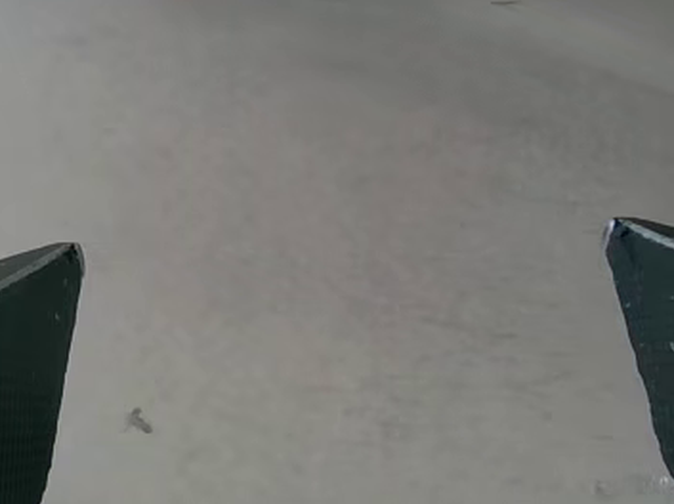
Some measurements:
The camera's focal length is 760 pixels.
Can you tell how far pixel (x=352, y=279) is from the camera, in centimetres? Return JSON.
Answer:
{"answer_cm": 25.2}
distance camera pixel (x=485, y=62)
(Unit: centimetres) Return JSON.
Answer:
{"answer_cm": 34.3}
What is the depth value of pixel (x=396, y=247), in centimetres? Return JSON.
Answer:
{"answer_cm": 26.3}
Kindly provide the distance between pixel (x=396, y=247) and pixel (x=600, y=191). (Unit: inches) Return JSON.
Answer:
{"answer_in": 3.4}
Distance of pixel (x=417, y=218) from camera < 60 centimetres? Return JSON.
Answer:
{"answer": true}
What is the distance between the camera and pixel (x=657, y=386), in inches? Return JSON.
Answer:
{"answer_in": 3.7}
